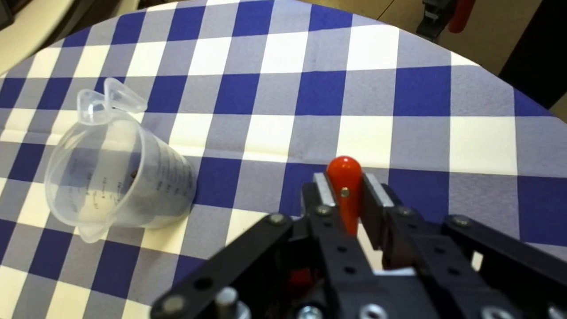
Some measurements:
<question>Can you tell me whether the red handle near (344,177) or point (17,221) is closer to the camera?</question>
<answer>Weighing the red handle near (344,177) against point (17,221) for camera distance, the nearer is the red handle near (344,177).</answer>
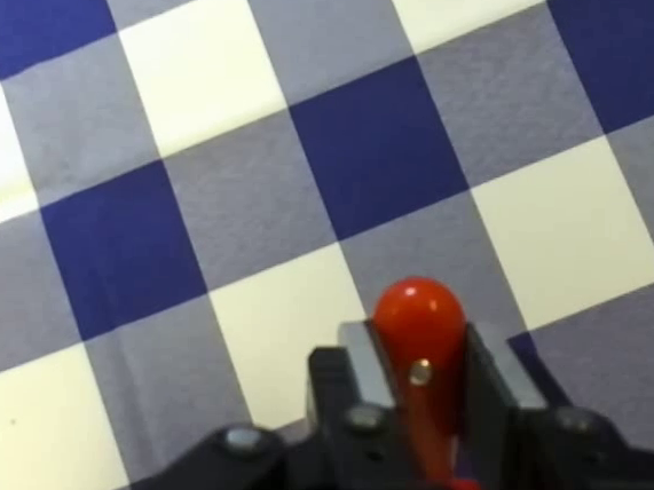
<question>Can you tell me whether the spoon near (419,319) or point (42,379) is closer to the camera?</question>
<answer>Weighing the spoon near (419,319) against point (42,379) for camera distance, the nearer is the spoon near (419,319).</answer>
